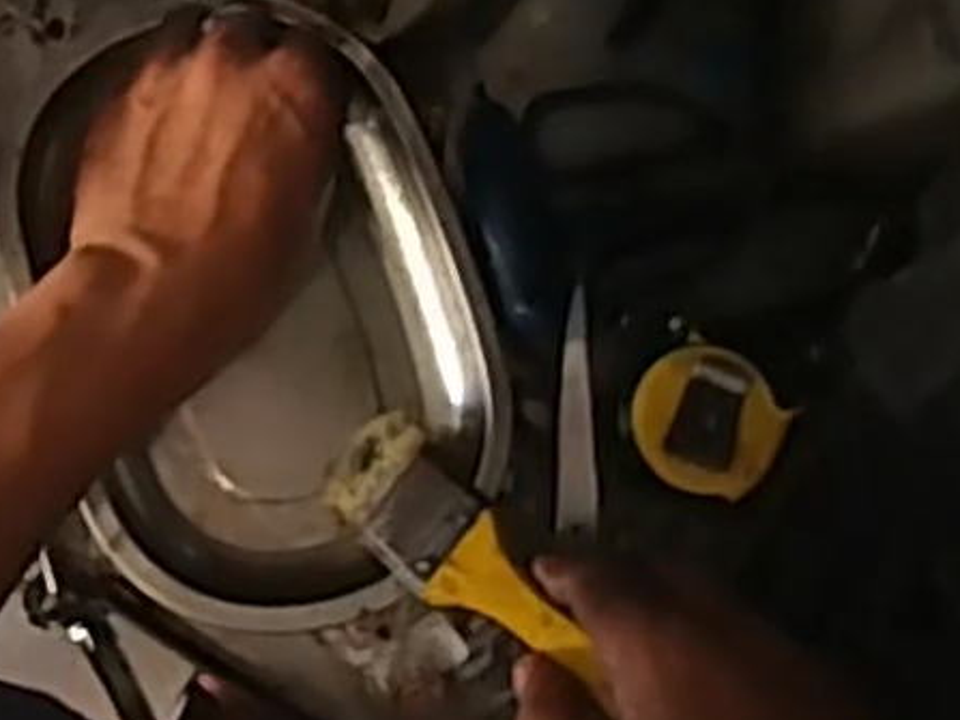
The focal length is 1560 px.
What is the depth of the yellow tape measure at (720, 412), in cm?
56.9
